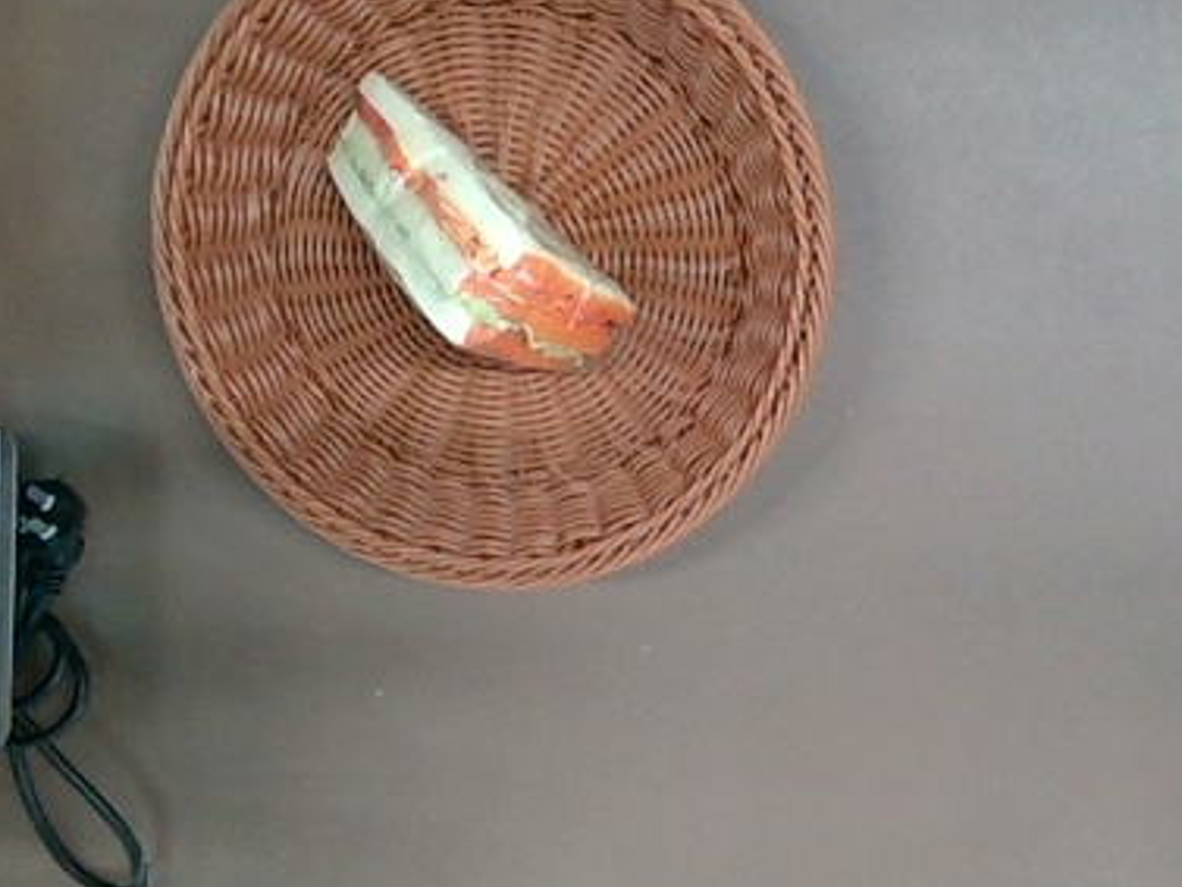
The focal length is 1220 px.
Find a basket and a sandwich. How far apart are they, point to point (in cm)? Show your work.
Basket: pixel (315, 465), depth ≈ 56.2 cm
Sandwich: pixel (474, 227), depth ≈ 45.7 cm
Offset across the image ≈ 12.4 cm
Depth offset = 56.2 − 45.7 = 10.5 cm
Total distance = √(offset across the image² + depth offset²) = √(12.4² + 10.5²) = 16.2 cm
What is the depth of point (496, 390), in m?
0.577
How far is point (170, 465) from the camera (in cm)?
60.1
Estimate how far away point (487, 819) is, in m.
0.651
